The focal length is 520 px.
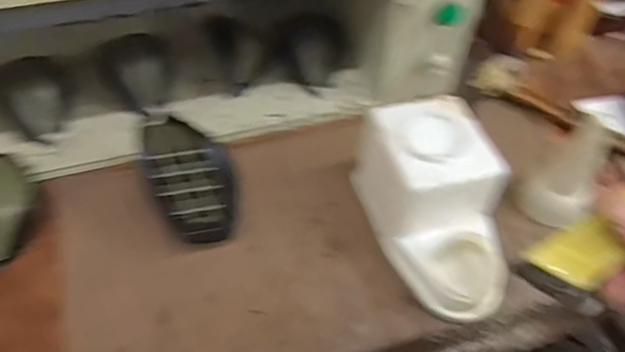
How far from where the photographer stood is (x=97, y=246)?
1.740 feet

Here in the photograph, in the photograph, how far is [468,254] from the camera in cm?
51.8

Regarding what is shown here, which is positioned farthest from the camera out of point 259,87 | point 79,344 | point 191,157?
point 259,87

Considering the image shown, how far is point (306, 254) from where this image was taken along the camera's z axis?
54.4cm

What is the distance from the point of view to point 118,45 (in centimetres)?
66.7

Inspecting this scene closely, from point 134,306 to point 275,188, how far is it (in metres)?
0.193

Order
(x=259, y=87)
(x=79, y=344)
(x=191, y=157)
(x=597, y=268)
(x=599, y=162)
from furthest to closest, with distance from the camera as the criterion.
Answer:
(x=259, y=87)
(x=599, y=162)
(x=191, y=157)
(x=79, y=344)
(x=597, y=268)

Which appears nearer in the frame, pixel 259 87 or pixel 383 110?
pixel 383 110

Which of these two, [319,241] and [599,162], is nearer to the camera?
[319,241]

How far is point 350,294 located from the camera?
20.35 inches

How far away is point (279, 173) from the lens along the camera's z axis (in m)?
0.600

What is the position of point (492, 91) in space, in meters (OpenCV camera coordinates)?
(0.241, -0.113, 0.694)

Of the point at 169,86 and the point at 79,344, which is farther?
the point at 169,86

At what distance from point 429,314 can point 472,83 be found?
34.3 cm

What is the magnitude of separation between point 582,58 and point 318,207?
0.476 m

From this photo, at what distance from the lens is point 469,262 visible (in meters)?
0.517

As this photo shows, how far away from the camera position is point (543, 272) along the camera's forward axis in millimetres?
308

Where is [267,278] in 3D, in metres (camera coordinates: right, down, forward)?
(-0.046, 0.105, 0.527)

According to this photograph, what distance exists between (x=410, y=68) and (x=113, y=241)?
0.402 metres

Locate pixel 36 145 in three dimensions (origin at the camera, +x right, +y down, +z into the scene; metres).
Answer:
(-0.330, -0.036, 0.620)

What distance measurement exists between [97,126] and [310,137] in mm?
268

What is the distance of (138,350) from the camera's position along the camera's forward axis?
1.562 ft

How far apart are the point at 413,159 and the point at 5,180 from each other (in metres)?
0.423
